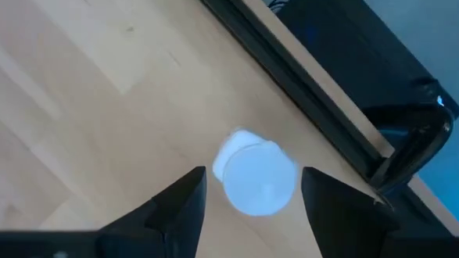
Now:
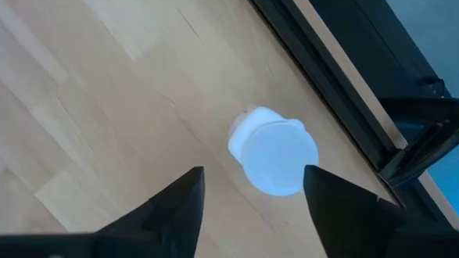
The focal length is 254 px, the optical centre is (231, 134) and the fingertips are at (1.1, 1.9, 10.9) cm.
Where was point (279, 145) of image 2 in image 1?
[258, 167]
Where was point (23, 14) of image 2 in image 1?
[18, 59]
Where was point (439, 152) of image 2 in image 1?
[424, 157]
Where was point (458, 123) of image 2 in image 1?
[437, 129]
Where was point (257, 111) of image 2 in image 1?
[237, 135]
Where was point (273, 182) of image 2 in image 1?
[257, 201]
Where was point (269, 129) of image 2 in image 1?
[246, 152]
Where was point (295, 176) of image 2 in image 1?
[279, 192]
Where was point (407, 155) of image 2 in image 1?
[393, 163]
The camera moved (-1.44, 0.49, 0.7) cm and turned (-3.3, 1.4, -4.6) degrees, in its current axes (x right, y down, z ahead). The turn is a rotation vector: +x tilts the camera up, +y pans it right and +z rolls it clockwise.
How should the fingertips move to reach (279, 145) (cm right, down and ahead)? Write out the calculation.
In image 1: (258, 167)
Lens distortion: small
Without the rotation = (258, 167) rotated by (3.3, -1.4, 4.6) degrees = (249, 154)
Disparity in x = 249 - 279 = -30 px
Pixels from centre = 249 - 231 = 18 px
Depth = (focal length × move right - pixels from centre × move ahead) / disparity = (254 × (-1.44) - 18 × 0.7) / (-30) = (-365.76 - 12.6) / (-30) = -378.36 / (-30) = 12.6 cm
Right of the camera = (x - centre x) × depth / focal length = (279 - 231) × 12.6 / 254 = 2.4 cm
Down from the camera = (y - centre y) × depth / focal length = (145 - 134) × 12.6 / 254 = 0.5 cm
Offset = (right, down, depth) - fingertips = (2.4, 0.5, 12.6) - (1.1, 1.9, 10.9) = (1.3, -1.4, 1.7) cm
Between the fingers? no
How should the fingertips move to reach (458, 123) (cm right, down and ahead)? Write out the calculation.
In image 1: (437, 129)
Lens distortion: small
Without the rotation = (437, 129) rotated by (3.3, -1.4, 4.6) degrees = (427, 131)
Disparity in x = 427 - 458 = -31 px
Pixels from centre = 427 - 231 = 196 px
Depth = (focal length × move right - pixels from centre × move ahead) / disparity = (254 × (-1.44) - 196 × 0.7) / (-31) = (-365.76 - 137.2) / (-31) = -502.96 / (-31) = 16.2 cm
Right of the camera ≈ 14.7 cm
Down from the camera ≈ -0.7 cm
Offset = (right, down, depth) - fingertips = (14.7, -0.7, 16.2) - (1.1, 1.9, 10.9) = (13.6, -2.6, 5.3) cm
Between the fingers? no
